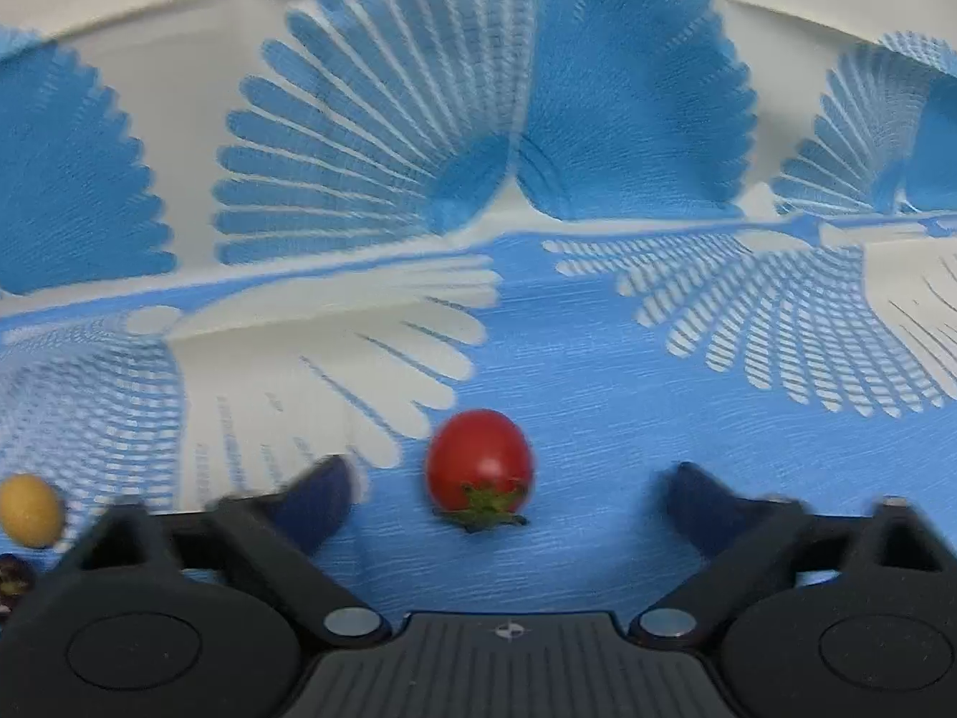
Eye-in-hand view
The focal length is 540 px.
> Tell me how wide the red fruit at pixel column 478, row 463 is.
0.029m
